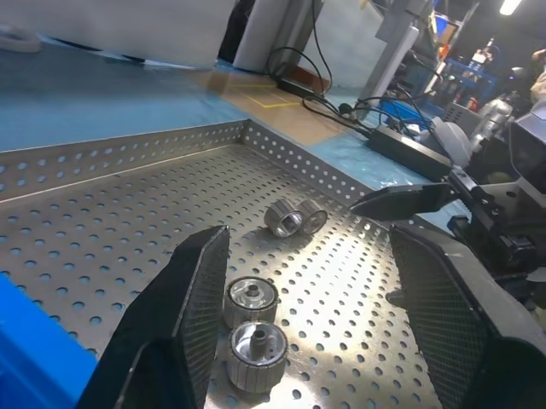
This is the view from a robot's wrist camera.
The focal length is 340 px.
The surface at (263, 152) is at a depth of 49 centimeters.
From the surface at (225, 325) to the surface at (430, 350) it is 16 centimeters.
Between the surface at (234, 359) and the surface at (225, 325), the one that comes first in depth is the surface at (234, 359).
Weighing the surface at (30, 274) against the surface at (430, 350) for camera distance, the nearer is the surface at (430, 350).
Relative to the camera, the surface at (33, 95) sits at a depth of 36 centimeters.
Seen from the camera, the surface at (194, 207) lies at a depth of 32 centimeters.
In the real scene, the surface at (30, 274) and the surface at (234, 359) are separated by 13 centimeters, point to point.
